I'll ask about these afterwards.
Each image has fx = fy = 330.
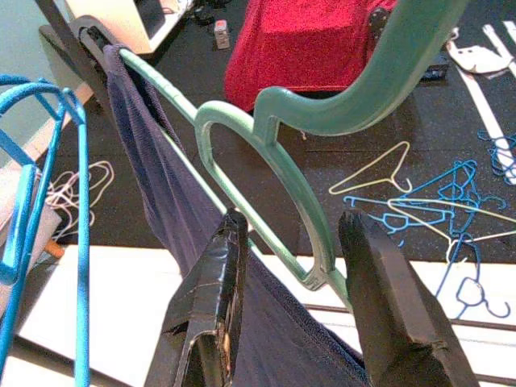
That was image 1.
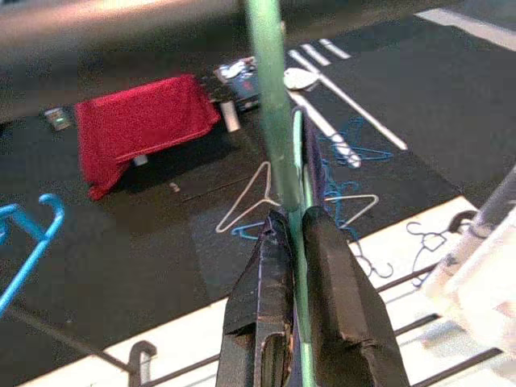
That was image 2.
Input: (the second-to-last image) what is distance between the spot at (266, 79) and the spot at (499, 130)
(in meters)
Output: 0.79
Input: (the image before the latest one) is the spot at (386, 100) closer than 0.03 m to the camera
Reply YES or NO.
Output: NO
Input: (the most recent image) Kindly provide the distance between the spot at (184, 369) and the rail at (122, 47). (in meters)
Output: 0.79
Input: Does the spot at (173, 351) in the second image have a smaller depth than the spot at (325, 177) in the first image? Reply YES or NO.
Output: YES
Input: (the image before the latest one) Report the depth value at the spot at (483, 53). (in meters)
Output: 1.34
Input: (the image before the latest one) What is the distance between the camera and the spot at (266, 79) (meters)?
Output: 1.09
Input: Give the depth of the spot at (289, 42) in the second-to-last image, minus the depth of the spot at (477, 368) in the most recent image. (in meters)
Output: 0.28
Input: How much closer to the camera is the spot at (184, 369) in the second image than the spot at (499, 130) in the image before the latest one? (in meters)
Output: 0.35
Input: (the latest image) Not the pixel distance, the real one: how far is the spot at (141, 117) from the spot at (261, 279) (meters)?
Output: 1.10
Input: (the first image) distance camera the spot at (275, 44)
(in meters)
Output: 1.03
